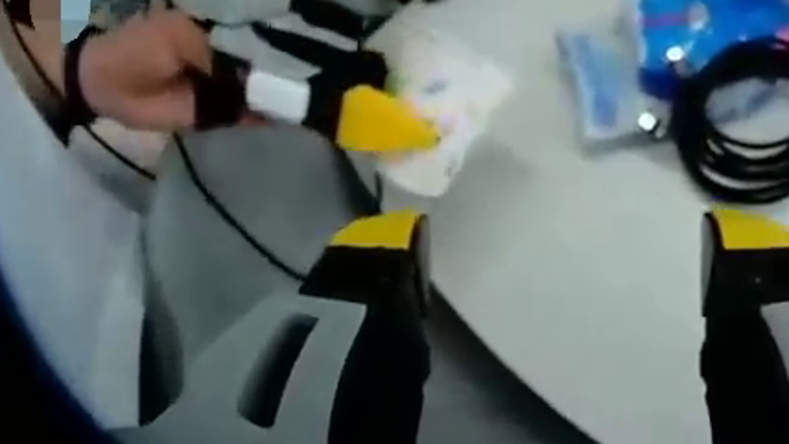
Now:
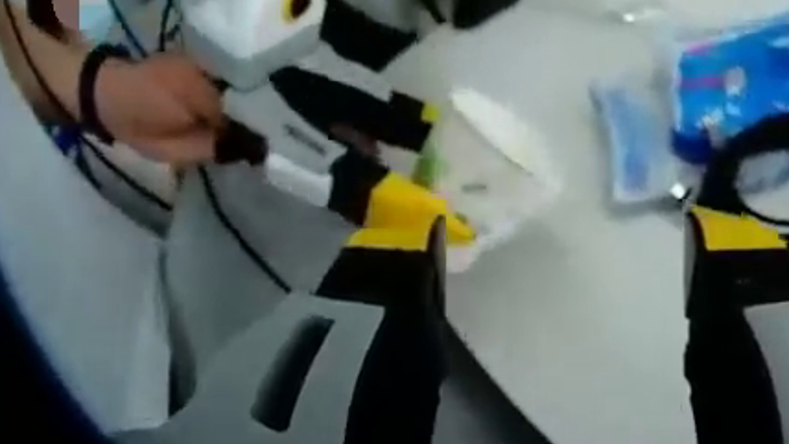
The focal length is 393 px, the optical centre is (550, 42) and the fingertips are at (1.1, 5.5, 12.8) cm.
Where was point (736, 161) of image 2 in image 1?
[705, 93]
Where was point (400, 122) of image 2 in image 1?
[371, 67]
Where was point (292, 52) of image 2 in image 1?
[268, 9]
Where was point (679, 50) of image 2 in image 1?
out of view
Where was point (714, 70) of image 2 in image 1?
[676, 8]
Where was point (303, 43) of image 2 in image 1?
[277, 5]
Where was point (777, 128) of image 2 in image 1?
[743, 57]
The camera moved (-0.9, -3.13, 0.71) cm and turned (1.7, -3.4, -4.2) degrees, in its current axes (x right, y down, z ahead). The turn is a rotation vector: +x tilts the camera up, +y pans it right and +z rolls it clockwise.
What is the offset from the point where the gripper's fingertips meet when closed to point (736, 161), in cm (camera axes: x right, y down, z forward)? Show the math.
Same point in image 1: (705, 93)
Lens distortion: too large to triangulate
Estimated depth ~ 21.8 cm
Right of the camera ~ 11.6 cm
Down from the camera ~ 7.4 cm
From the fingertips = (right, down, depth) - fingertips = (11.6, 7.4, 21.8) - (1.1, 5.5, 12.8) = (10.5, 1.9, 9.0) cm
Between the fingers? no
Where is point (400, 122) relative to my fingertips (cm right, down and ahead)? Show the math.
Same point in image 1: (371, 67)
Lens distortion: too large to triangulate
Estimated depth ~ 20.9 cm
Right of the camera ~ -8.5 cm
Down from the camera ~ 4.6 cm
From the fingertips = (right, down, depth) - fingertips = (-8.5, 4.6, 20.9) - (1.1, 5.5, 12.8) = (-9.6, -0.9, 8.1) cm
Between the fingers? no
